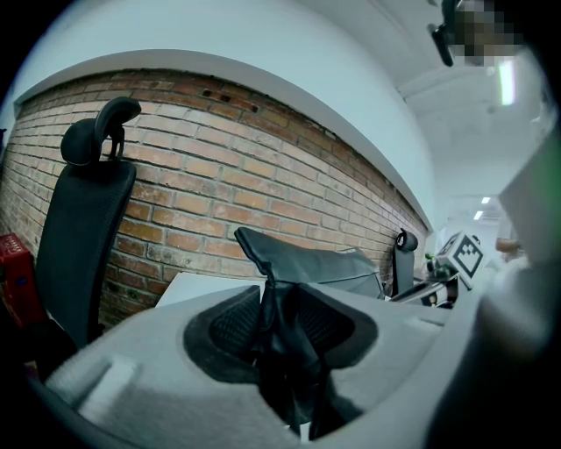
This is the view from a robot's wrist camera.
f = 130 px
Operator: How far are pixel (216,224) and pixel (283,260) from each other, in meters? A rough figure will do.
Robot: 0.35 m
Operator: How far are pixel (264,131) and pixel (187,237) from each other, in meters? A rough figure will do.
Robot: 0.45 m
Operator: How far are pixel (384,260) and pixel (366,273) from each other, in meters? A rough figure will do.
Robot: 0.95 m
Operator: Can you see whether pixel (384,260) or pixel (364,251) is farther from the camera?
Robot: Pixel (384,260)
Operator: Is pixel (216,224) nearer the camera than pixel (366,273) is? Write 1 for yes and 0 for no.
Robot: 0
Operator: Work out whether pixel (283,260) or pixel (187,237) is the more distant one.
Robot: Pixel (187,237)
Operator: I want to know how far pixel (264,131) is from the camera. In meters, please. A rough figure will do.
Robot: 0.43 m
